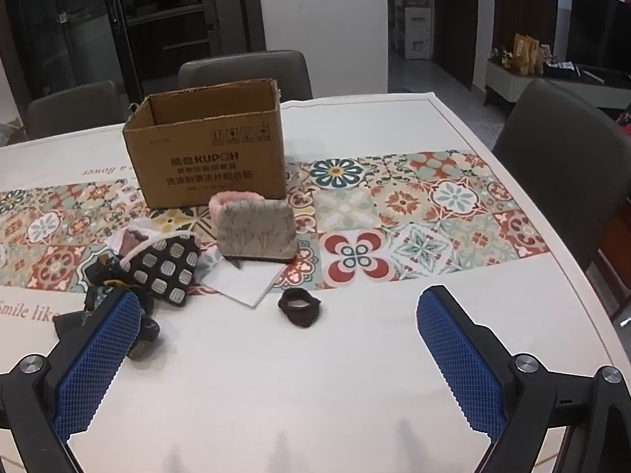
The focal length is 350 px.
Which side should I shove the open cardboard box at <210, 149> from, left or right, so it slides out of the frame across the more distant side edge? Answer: left
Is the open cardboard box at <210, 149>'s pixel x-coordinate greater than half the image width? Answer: no
